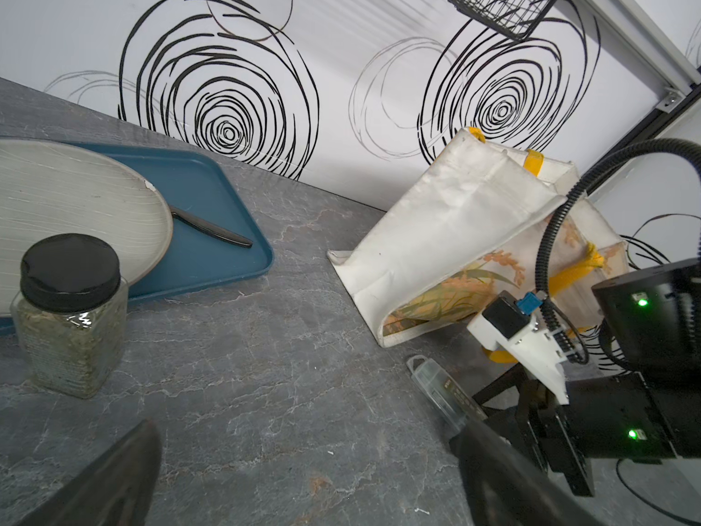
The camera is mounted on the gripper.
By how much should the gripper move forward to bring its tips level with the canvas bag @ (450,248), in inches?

9.0 inches in the pointing direction.

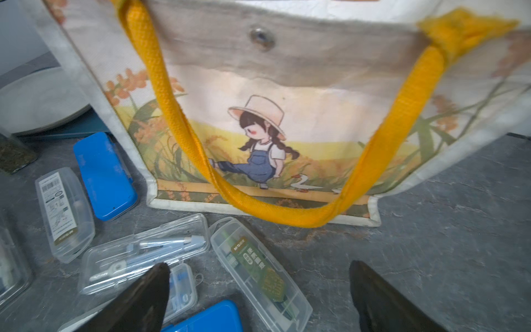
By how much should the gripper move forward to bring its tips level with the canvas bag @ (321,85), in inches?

2.9 inches in the pointing direction.

